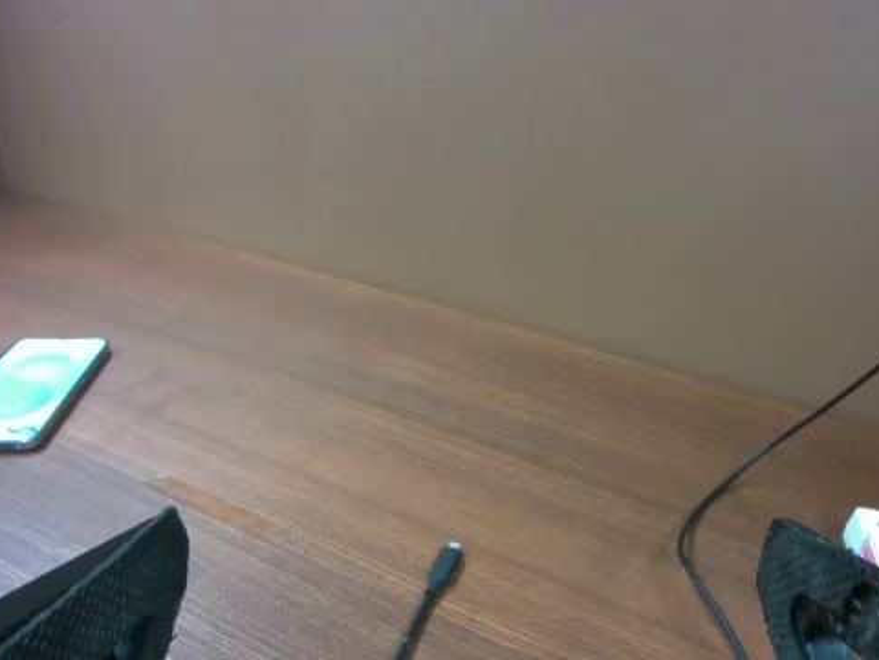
### How far forward must the end effector still travel before its fingertips draw even with the phone, in metres?
0.255 m.

### How much lateral travel brings the tool tip in line with the phone, in metres?
Left 0.316 m.

